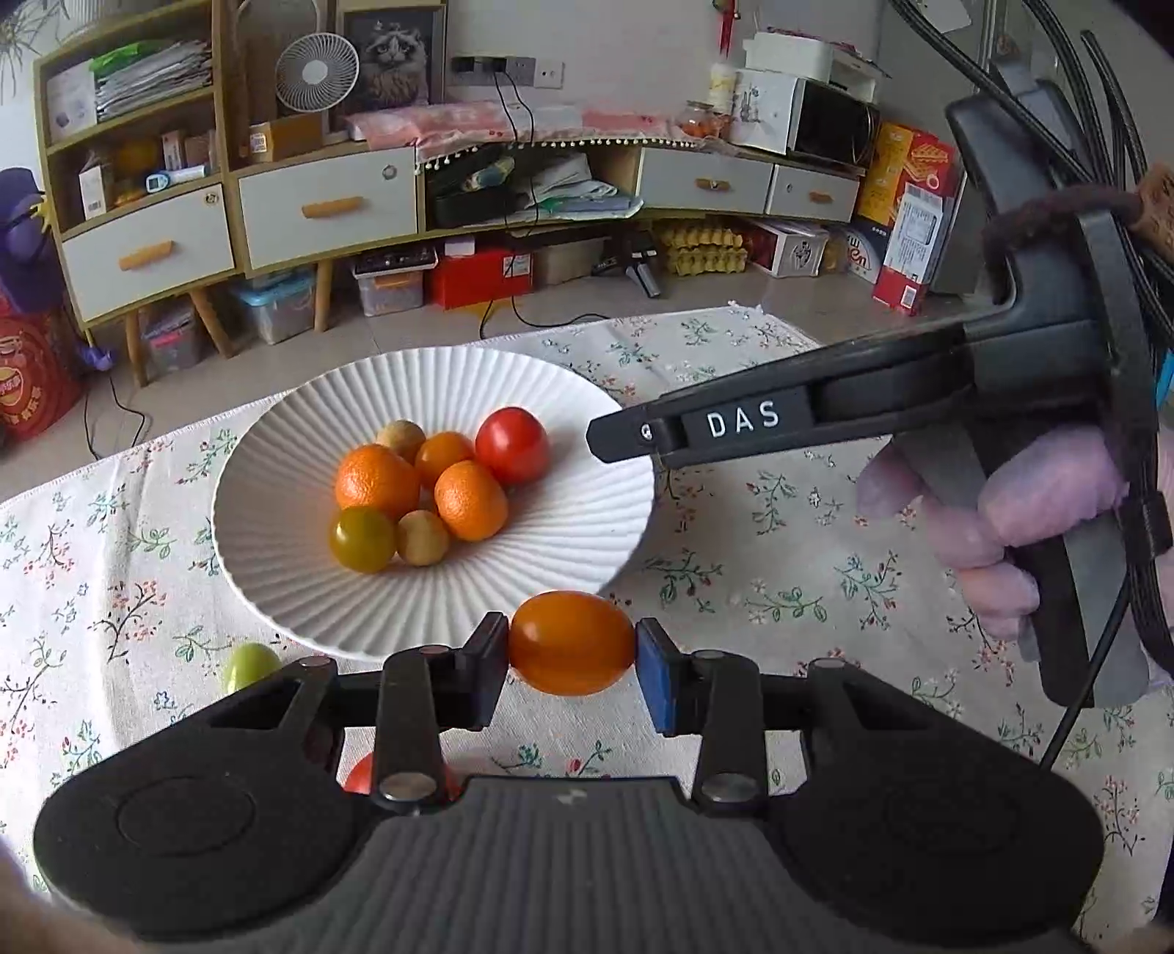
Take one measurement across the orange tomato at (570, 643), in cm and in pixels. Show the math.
Actual size ~ 2.8 cm
Edge pixels: (570, 591), (570, 696)
Size in pixels = 696 - 591 = 105 px
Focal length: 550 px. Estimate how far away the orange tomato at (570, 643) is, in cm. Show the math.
Depth = focal length * actual size / size in pixels = 550 * 2.8 / 105 = 14.7 cm
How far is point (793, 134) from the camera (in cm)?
119.6
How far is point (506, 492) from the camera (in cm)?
27.7
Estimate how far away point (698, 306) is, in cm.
128.4
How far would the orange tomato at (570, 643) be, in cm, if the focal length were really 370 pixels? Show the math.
Depth = focal length * actual size / size in pixels = 370 * 2.8 / 105 = 9.9 cm
